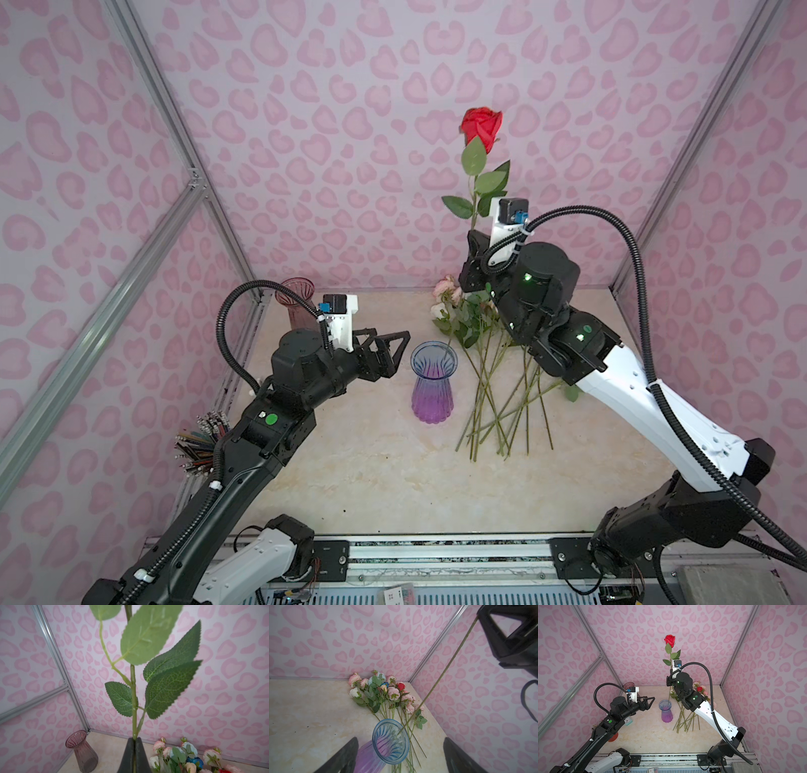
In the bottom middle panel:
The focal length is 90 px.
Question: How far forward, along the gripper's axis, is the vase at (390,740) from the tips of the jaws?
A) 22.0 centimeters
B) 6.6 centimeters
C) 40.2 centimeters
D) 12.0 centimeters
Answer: D

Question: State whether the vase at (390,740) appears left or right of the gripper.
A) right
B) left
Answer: B

